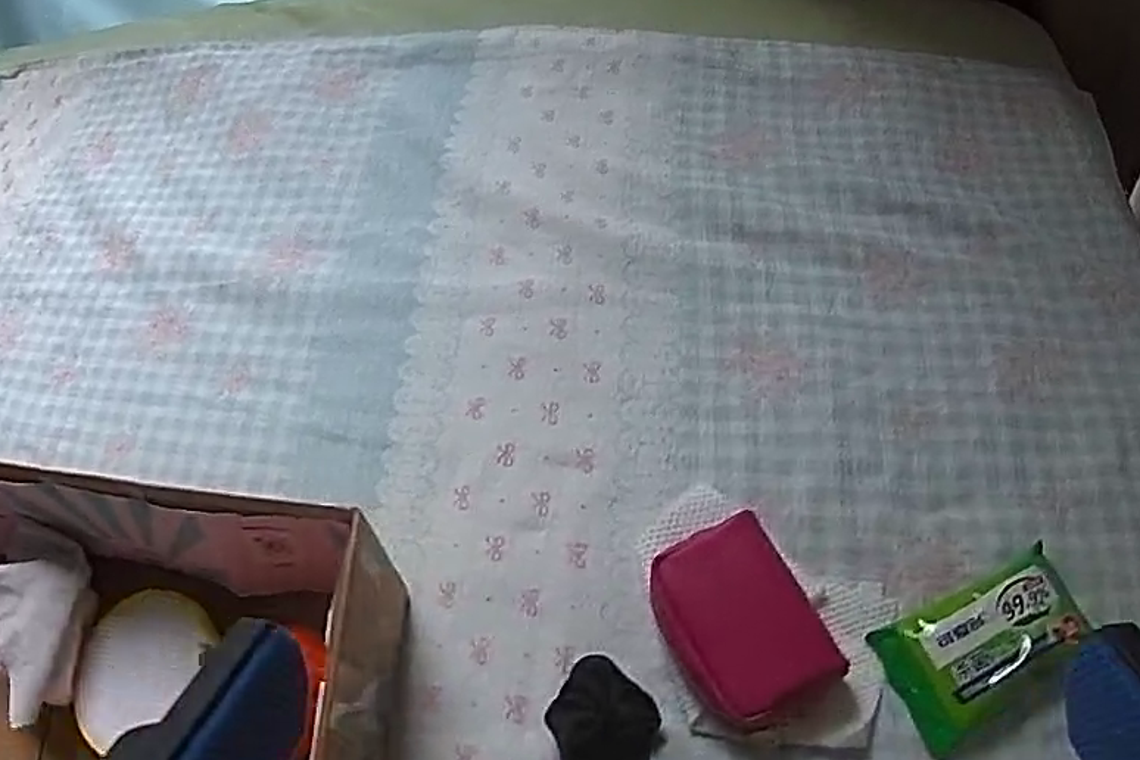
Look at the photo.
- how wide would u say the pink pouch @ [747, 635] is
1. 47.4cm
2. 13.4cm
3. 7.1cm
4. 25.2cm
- 3. 7.1cm
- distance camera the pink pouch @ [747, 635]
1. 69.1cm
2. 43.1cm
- 2. 43.1cm
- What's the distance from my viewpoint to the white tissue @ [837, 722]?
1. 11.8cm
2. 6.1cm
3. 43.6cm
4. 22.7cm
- 3. 43.6cm
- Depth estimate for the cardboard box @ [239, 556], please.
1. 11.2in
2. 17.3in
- 2. 17.3in
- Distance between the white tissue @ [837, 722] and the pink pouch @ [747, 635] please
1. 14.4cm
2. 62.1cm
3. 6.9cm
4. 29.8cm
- 3. 6.9cm
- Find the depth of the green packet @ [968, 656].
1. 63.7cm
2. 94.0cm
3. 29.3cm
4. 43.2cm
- 4. 43.2cm
